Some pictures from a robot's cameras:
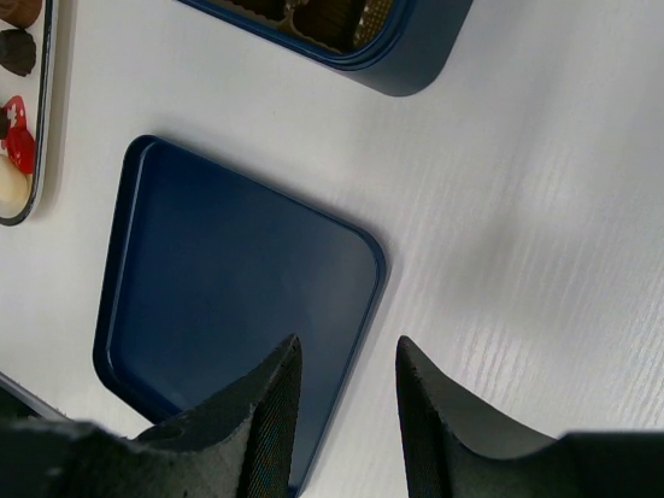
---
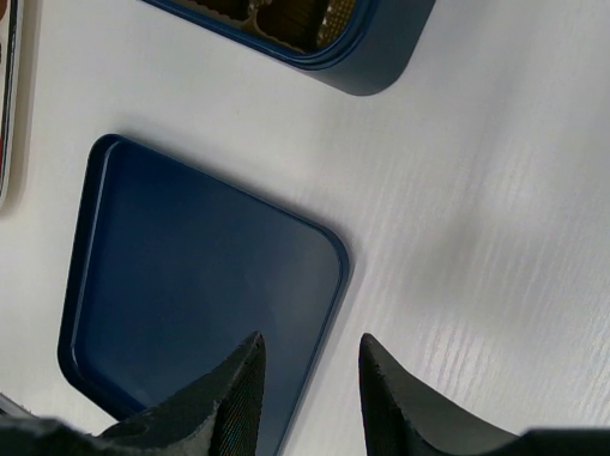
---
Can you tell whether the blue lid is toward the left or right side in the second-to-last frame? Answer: left
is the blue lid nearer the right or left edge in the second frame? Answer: left
